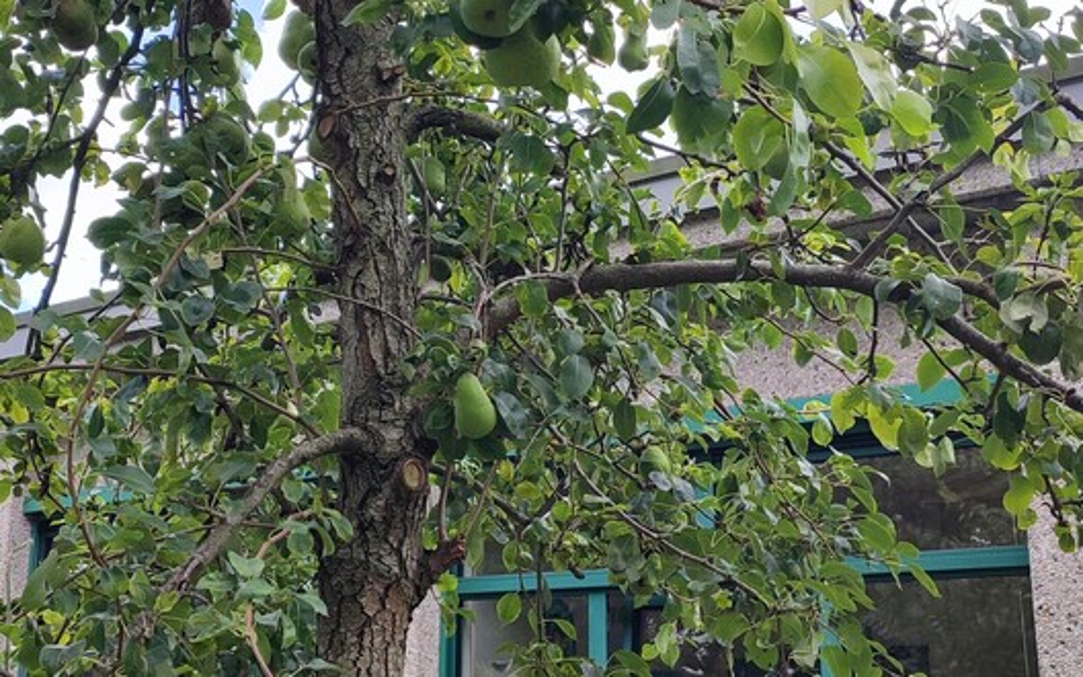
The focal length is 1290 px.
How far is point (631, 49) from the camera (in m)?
1.99
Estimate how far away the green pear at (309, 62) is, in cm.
257.8
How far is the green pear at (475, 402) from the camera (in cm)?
186.9
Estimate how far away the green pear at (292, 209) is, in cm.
206.4
